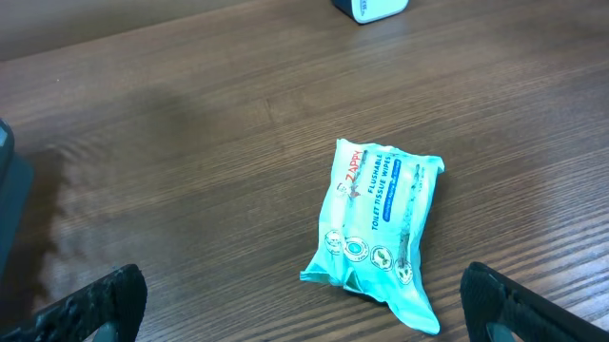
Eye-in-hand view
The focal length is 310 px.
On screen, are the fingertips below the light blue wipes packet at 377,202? yes
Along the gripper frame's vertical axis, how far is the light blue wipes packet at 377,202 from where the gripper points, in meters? down: 0.029
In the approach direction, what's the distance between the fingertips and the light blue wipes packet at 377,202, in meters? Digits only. 0.092
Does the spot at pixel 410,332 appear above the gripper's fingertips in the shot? no
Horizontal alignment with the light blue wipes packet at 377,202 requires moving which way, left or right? right
